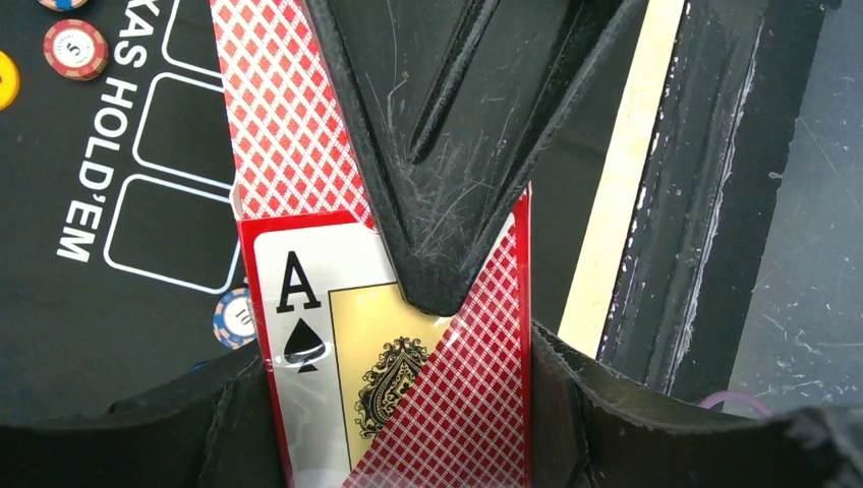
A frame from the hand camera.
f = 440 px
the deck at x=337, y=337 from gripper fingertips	5 cm
